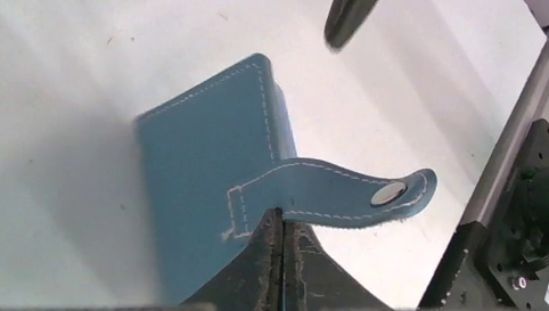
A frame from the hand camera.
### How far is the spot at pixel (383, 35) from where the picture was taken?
roughly 365 millimetres

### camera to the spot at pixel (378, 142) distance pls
roughly 325 millimetres

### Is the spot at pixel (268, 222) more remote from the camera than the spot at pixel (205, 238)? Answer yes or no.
no

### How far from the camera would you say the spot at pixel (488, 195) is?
roughly 377 millimetres

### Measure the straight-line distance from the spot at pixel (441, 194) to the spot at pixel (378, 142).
roughly 66 millimetres

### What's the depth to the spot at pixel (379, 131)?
roughly 329 millimetres

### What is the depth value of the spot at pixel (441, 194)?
roughly 347 millimetres

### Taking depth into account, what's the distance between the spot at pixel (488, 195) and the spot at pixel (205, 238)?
roughly 267 millimetres

